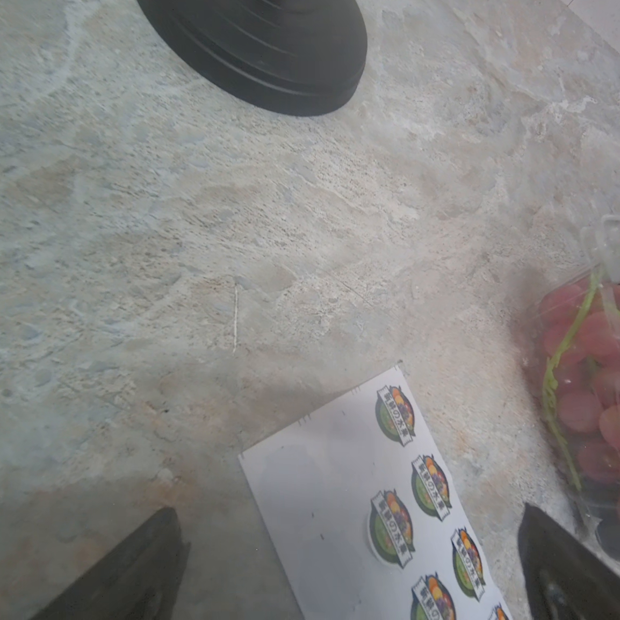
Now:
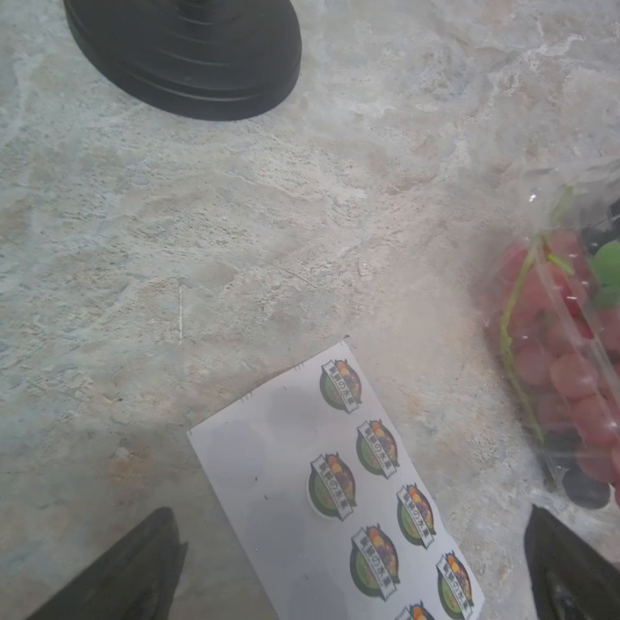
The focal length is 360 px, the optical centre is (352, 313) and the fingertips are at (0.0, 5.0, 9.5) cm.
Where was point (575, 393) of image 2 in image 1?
out of view
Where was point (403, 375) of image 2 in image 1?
[452, 408]
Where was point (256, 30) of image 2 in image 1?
[327, 28]
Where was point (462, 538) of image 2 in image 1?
[506, 588]
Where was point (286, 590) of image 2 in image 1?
out of view
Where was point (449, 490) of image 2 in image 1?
[494, 535]
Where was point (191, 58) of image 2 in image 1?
[264, 41]
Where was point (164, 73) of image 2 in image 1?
[234, 50]
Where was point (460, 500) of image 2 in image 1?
[504, 547]
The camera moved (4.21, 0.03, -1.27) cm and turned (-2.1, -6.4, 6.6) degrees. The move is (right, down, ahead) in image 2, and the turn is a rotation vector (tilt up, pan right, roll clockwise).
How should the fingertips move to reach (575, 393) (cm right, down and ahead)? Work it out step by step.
In image 1: out of view, so can't triangulate
Depth by eye ≈ 14.8 cm
Right of the camera ≈ 9.2 cm
Down from the camera ≈ 3.1 cm
Offset = (right, down, depth) − fingertips = (9.2, 3.1, 14.8) − (0.0, 5.0, 9.5) = (9.2, -1.9, 5.3) cm
Between the fingers? no
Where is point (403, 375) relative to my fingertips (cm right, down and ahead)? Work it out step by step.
In image 1: (452, 408)
Lens distortion: small
With the camera's turn undone = (452, 408) rotated by (2.1, 6.4, -6.6) degrees = (506, 383)
Parallax in x = 506 − 403 = 103 px
Pixels from centre = 506 − 352 = 154 px
Depth = (focal length × move right − pixels from centre × move ahead) ÷ parallax = (360 × 4.21 − 154 × (-1.27)) ÷ 103 = (1515.6 − (-195.58)) ÷ 103 = 1711.18 ÷ 103 = 16.6 cm
Right of the camera ≈ 2.4 cm
Down from the camera ≈ 2.7 cm
Offset = (right, down, depth) − fingertips = (2.4, 2.7, 16.6) − (0.0, 5.0, 9.5) = (2.4, -2.3, 7.1) cm
Between the fingers? no
